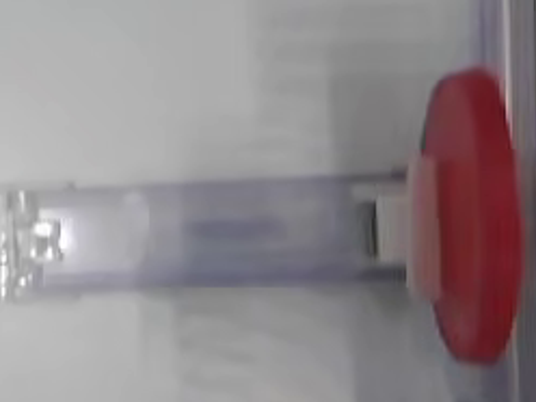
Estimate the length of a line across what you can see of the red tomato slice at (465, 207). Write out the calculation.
Real size ≈ 7.8 cm
Edge pixels: (465, 70), (465, 362)
Size in the image = 362 − 70 = 292 px
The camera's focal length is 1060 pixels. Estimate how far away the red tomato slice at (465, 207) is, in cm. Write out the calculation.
Distance from the camera = focal length × real size / size in the image = 1060 × 7.8 / 292 = 28.3 cm
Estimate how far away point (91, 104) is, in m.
0.34
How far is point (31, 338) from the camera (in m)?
0.35
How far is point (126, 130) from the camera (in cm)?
34.4
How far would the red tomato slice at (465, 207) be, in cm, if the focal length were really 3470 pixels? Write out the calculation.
Distance from the camera = focal length × real size / size in the image = 3470 × 7.8 / 292 = 92.7 cm
